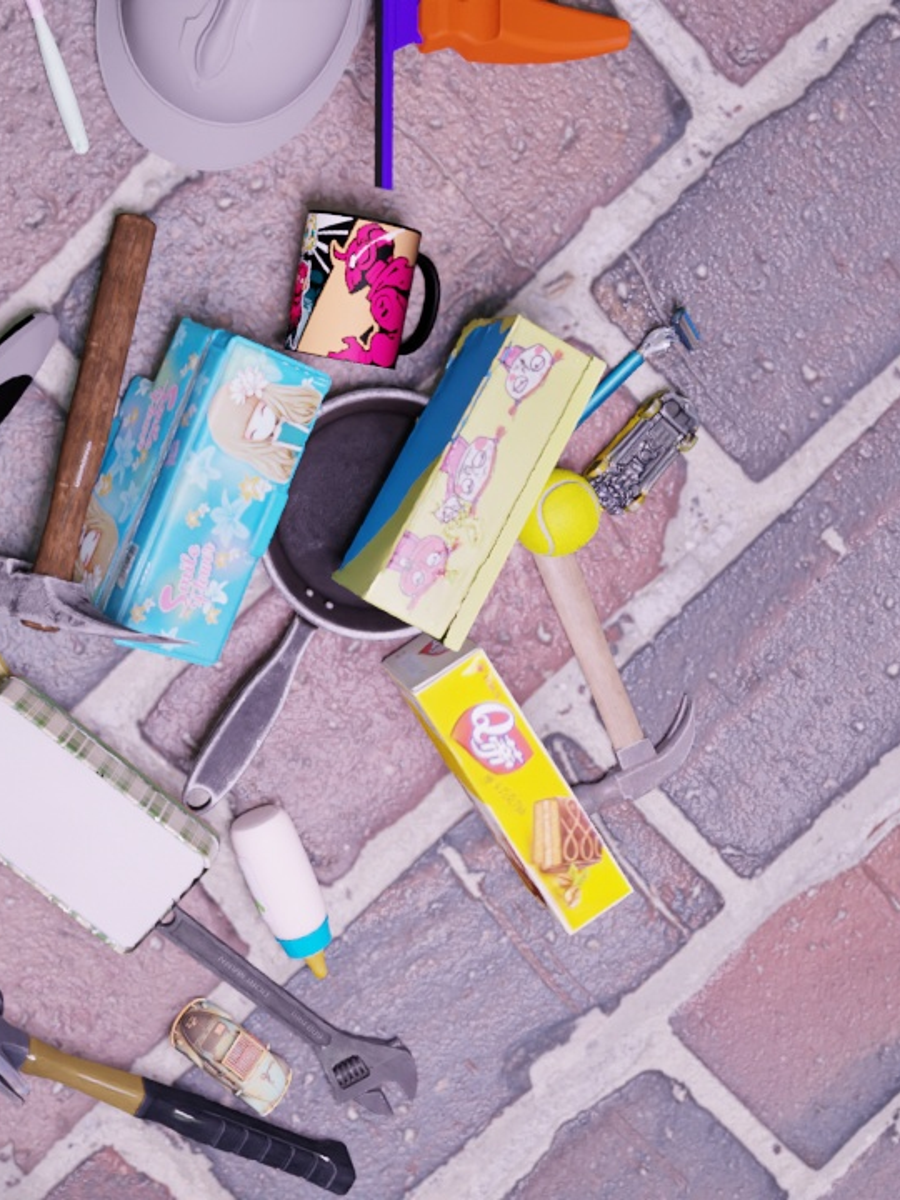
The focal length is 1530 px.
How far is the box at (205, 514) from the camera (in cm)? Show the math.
Opposite edges: (247, 338), (131, 646)
Physical size ≈ 23.8 cm
Size in pixels = √((247 - 131)² + (646 - 338)²) = 329 px
Distance from the camera = focal length · physical size / size in pixels = 1530 · 23.8 / 329 = 110.7 cm
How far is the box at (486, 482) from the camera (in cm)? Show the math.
Opposite edges: (545, 329), (393, 615)
Physical size ≈ 22.6 cm
Size in pixels = √((545 - 393)² + (615 - 329)²) = 324 px
Distance from the camera = focal length · physical size / size in pixels = 1530 · 22.6 / 324 = 106.7 cm
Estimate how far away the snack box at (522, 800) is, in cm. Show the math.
Opposite edges: (419, 635), (597, 915)
Physical size ≈ 25.2 cm
Size in pixels = √((597 - 419)² + (915 - 635)²) = 332 px
Distance from the camera = focal length · physical size / size in pixels = 1530 · 25.2 / 332 = 116.1 cm
